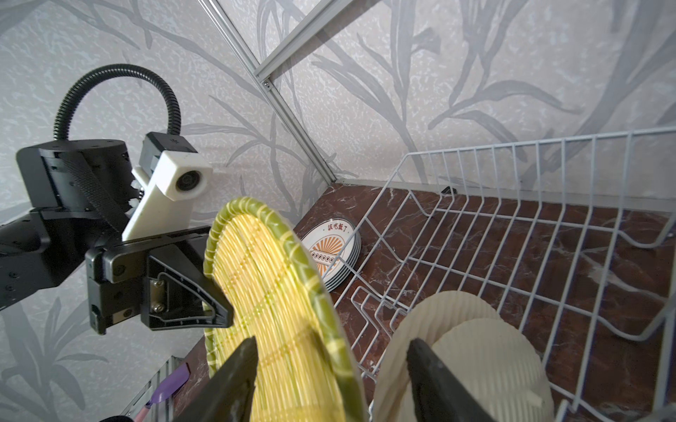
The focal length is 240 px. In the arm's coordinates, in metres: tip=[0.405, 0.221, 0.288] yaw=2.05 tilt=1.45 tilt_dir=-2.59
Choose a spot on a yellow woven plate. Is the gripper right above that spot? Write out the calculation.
Yellow woven plate: pixel (259, 262)
Spot straight below the gripper: (332, 347)
Error right in the image ≈ -0.036 m
Error up in the image ≈ 0.044 m
Image right, in the arm's axes = (cos(yaw), sin(yaw)) = (cos(2.05), sin(2.05)) = (-0.461, 0.887)
Image up, in the arm's axes = (-sin(yaw), cos(yaw)) = (-0.887, -0.461)
Move = error right × image right + error up × image up = -0.036 × (-0.461, 0.887) + 0.044 × (-0.887, -0.461) = (-0.022, -0.052) m
New position = tip + move = (0.405, 0.221) + (-0.022, -0.052) = (0.383, 0.169) m
Distance to move = √((-0.022)² + (-0.052)²) = 0.056 m
Lined up (within 0.02 m)? 0.056 ≥ 0.02, so no
